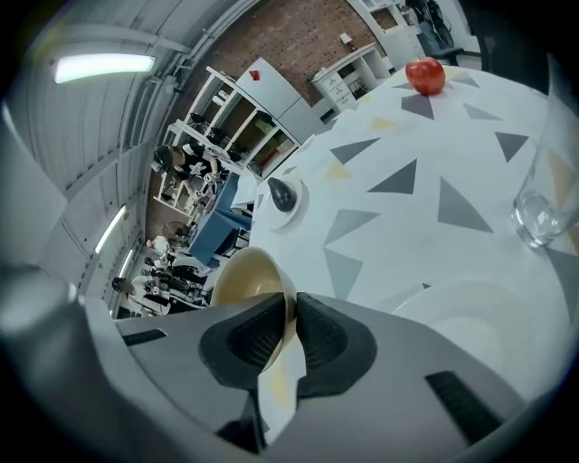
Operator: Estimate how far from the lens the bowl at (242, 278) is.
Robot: 0.138m
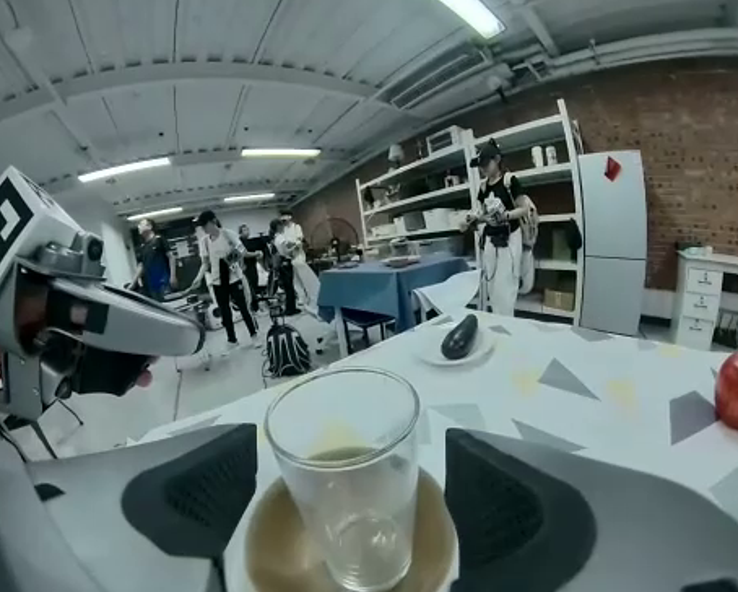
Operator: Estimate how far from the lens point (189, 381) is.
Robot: 1.962m
